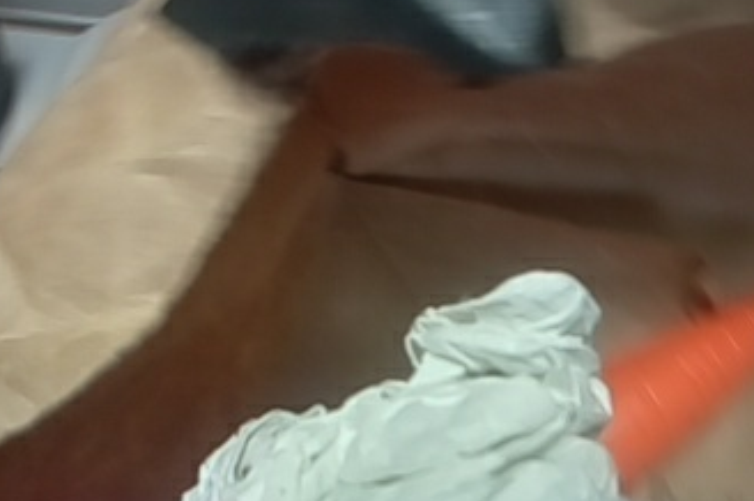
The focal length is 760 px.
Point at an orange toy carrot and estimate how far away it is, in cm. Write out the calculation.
Position in the image: (674, 382)
Opposite edges: (671, 332), (731, 398)
Size in the image = sqrt((731 - 671)^2 + (398 - 332)^2) = 89 px
True size: about 1.9 cm
Depth = focal length * true size / size in the image = 760 * 1.9 / 89 = 16.2 cm
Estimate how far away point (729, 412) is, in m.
0.168
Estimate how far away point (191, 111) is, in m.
0.079
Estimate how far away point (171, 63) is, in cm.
7.9
